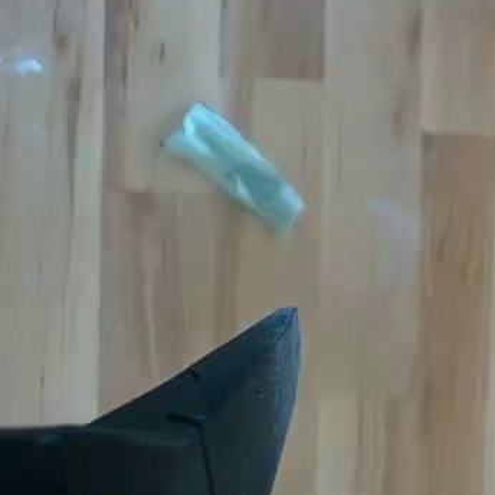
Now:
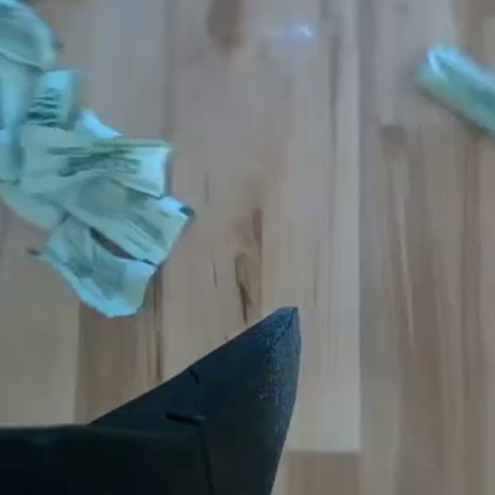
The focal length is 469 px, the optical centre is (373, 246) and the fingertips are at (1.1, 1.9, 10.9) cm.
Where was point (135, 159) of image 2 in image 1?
out of view
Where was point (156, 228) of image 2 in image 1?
out of view
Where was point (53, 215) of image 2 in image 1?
out of view
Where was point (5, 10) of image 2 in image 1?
out of view
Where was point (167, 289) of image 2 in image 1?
out of view
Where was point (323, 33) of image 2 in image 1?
[58, 73]
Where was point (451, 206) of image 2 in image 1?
[205, 285]
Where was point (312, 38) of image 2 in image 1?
[44, 76]
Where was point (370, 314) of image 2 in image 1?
[110, 401]
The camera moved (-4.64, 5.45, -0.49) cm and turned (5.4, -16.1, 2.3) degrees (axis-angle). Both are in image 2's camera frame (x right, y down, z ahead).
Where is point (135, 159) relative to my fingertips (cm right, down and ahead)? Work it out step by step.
Match in image 1: out of view, so can't triangulate
Depth by eye ≈ 21.0 cm
Right of the camera = (x − centre x) × depth ÷ focal length = (135 − 373) × 21.0 ÷ 469 = -10.7 cm
Down from the camera = (y − centre y) × depth ÷ focal length = (159 − 246) × 21.0 ÷ 469 = -3.9 cm
From the fingertips = (right, down, depth) − fingertips = (-10.7, -3.9, 21.0) − (1.1, 1.9, 10.9) = (-11.8, -5.8, 10.1) cm
If I closed now, would that point be between the fingertips? no
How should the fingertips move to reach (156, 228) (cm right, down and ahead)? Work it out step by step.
Match in image 1: out of view, so can't triangulate
Depth by eye ≈ 21.2 cm
Right of the camera = (x − centre x) × depth ÷ focal length = (156 − 373) × 21.2 ÷ 469 = -9.8 cm
Down from the camera = (y − centre y) × depth ÷ focal length = (228 − 246) × 21.2 ÷ 469 = -0.8 cm
From the fingertips = (right, down, depth) − fingertips = (-9.8, -0.8, 21.2) − (1.1, 1.9, 10.9) = (-10.9, -2.7, 10.3) cm
If I closed now, would that point be between the fingertips? no
